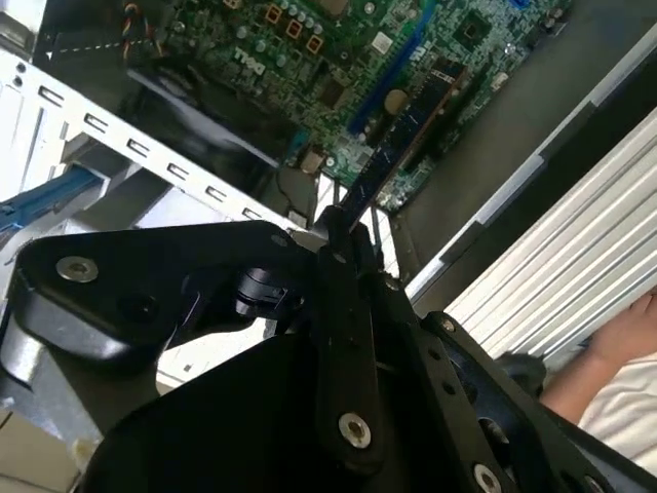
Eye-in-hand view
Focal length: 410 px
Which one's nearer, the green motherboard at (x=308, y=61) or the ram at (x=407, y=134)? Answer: the ram
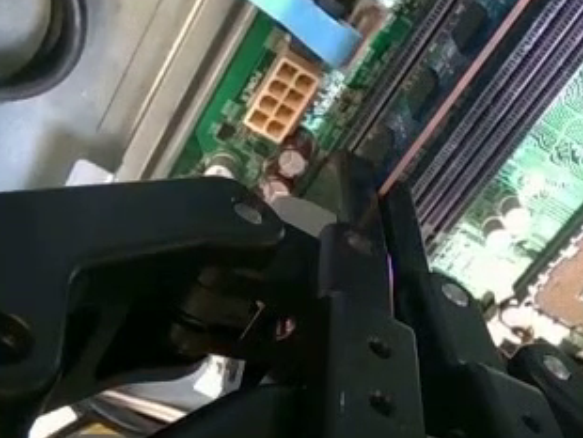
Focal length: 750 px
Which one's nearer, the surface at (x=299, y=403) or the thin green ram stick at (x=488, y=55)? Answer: the surface at (x=299, y=403)
